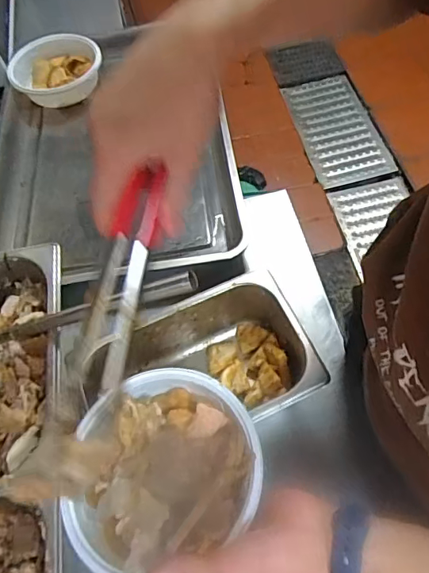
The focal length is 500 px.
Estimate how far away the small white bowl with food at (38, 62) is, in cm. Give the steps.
Opposite edges: (6, 69), (100, 69)
Physical span ≈ 17.8 cm
Apparent span = 100 - 6 = 94 px
Distance = focal length * physical span / apparent span = 500 * 17.8 / 94 = 94.7 cm
